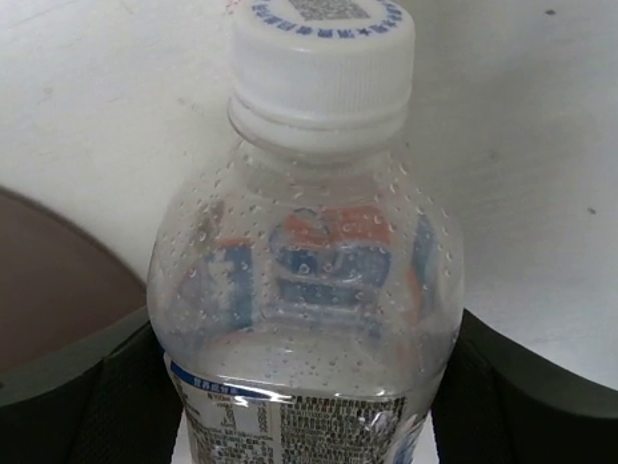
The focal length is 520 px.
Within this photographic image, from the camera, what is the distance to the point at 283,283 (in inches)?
3.88

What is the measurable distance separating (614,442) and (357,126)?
68mm

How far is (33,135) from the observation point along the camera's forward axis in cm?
16.2

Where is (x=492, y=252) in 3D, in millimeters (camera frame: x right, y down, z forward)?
(58, 7, 162)

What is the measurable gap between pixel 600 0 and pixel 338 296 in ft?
0.288

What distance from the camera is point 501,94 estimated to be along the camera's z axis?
5.09 inches

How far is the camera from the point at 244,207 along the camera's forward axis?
10.5 cm

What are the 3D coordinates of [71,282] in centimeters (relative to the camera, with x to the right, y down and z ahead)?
(-8.6, 1.8, 19.3)

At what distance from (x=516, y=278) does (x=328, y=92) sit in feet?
0.342

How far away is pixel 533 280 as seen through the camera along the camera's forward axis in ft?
0.544

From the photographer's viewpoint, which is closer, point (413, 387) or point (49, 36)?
point (413, 387)

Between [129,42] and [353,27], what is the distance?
7.0cm

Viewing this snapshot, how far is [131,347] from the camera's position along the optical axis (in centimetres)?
10.0

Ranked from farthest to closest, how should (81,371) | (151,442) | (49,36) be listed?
(49,36), (151,442), (81,371)

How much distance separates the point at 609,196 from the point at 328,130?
0.093 metres

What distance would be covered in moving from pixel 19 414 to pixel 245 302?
0.139ft

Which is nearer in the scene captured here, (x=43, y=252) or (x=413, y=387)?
(x=413, y=387)

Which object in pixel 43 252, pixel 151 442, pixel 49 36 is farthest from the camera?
pixel 43 252

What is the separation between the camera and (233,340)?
9.9 centimetres

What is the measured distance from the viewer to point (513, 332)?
0.182 m

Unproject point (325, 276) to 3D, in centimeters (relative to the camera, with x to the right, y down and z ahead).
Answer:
(0.3, 0.8, 9.8)

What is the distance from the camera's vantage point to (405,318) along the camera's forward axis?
3.89 inches

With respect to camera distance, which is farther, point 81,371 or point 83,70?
point 83,70
